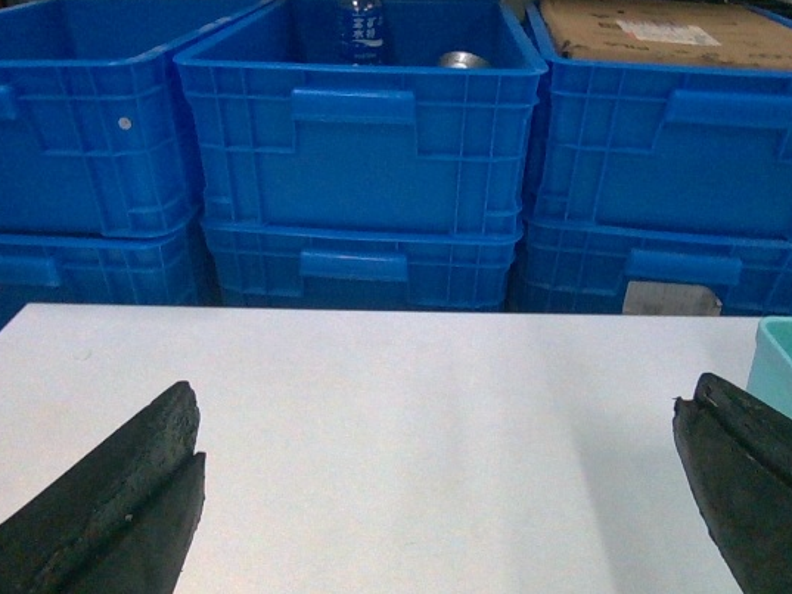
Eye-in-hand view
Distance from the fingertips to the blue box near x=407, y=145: 447 millimetres.
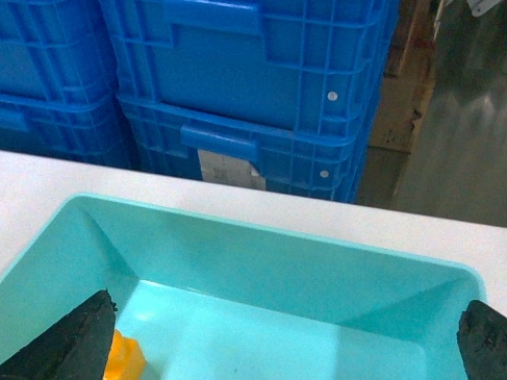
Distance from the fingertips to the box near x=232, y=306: 290 millimetres.
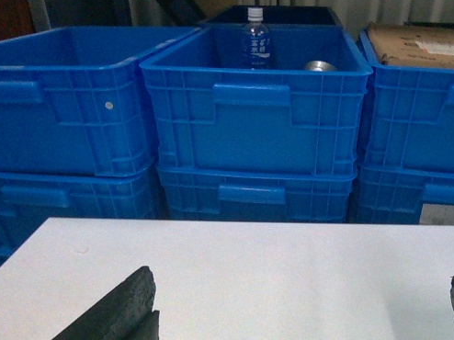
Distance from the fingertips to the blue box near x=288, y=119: 447 millimetres.
